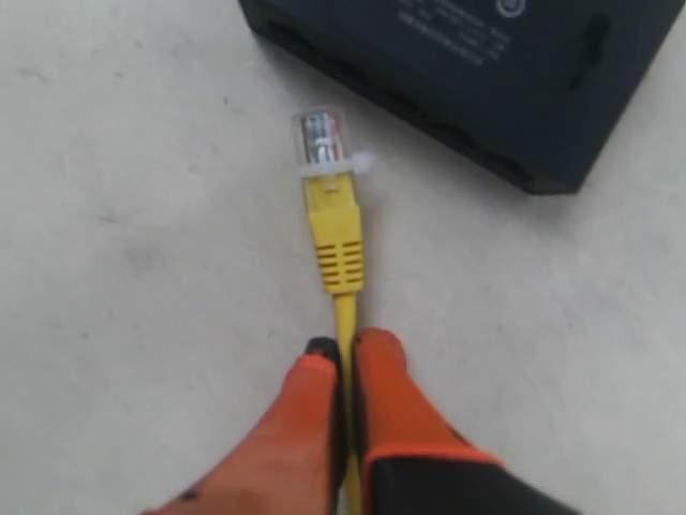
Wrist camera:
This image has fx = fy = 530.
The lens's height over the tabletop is 5.2in.
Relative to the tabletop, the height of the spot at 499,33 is 1.0in.
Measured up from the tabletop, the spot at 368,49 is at 0.9in.
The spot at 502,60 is 1.0in above the tabletop.
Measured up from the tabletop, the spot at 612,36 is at 1.0in.
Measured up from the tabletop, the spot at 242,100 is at 0.0in.
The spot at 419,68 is 1.0in above the tabletop.
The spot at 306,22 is 1.0in above the tabletop.
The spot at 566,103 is 1.0in above the tabletop.
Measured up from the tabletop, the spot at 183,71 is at 0.0in.
